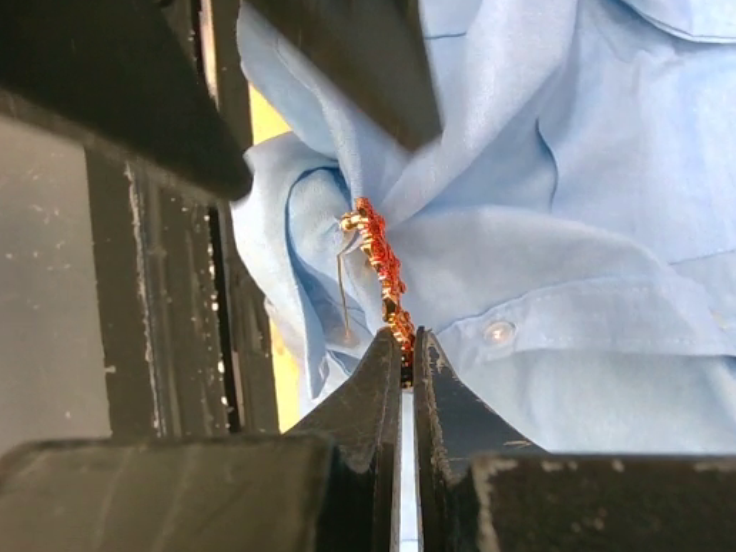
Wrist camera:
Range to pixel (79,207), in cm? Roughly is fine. 45 cm
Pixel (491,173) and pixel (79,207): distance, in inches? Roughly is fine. 13 in
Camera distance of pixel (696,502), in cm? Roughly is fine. 3 cm
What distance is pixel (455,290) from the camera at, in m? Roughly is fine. 0.23 m
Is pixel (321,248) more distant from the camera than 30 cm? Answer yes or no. no
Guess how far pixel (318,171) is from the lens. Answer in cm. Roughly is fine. 19 cm
